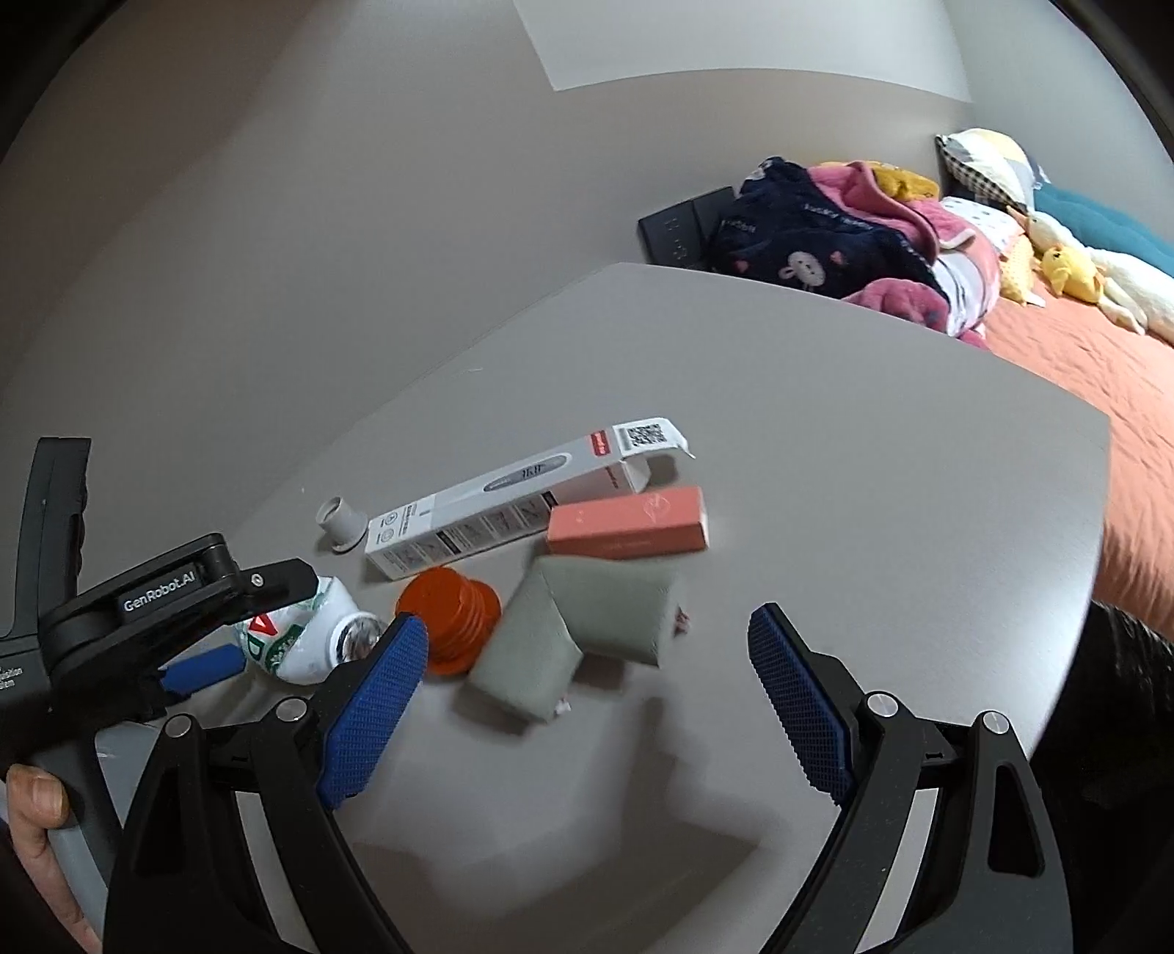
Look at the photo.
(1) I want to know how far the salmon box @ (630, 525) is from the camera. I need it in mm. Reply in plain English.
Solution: In camera coordinates, the salmon box @ (630, 525) has a depth of 178 mm.
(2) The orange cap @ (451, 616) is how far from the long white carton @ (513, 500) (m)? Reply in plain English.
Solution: The real-world distance between the long white carton @ (513, 500) and the orange cap @ (451, 616) is approximately 0.064 m.
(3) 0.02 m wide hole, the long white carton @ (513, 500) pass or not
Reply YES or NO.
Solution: NO
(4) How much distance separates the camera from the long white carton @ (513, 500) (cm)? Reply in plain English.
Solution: The long white carton @ (513, 500) lies at roughly 20.3 cm from the camera.
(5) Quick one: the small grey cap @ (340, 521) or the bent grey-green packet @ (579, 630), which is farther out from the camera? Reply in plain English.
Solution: Checking the bent grey-green packet @ (579, 630) against the small grey cap @ (340, 521), the farther from the camera turns out to be the small grey cap.
